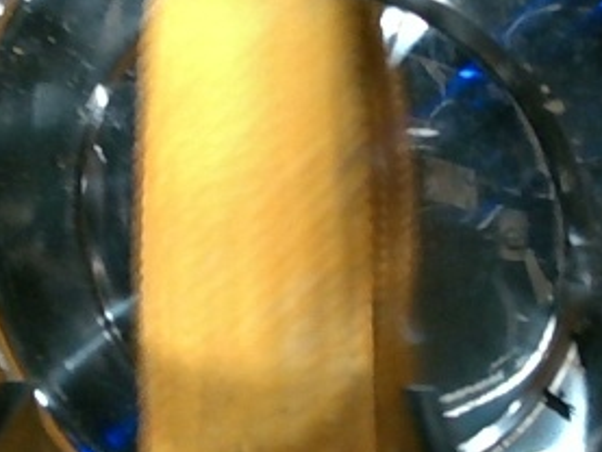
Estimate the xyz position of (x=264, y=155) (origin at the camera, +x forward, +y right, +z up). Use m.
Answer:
(0.138, -0.006, 0.012)

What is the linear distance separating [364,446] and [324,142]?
0.053 meters

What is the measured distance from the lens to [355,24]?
14.6 cm

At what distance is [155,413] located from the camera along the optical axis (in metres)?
0.153

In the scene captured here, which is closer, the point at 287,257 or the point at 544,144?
the point at 287,257

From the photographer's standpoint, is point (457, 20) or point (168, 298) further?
point (457, 20)

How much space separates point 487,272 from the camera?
0.211 meters

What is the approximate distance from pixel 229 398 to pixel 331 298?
0.024 metres

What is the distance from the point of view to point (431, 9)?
193mm

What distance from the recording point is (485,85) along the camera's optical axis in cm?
19.7

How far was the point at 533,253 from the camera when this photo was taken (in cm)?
20.7

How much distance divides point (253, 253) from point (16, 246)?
130 millimetres

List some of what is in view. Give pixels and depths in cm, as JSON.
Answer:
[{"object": "corn", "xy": [214, 437], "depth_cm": 14.7}]

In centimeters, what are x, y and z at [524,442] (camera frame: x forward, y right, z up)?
(21.7, 5.5, -5.3)

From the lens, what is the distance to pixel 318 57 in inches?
5.51

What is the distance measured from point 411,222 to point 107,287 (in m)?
0.097

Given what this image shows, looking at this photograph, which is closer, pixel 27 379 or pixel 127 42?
pixel 127 42

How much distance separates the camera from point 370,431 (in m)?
0.151
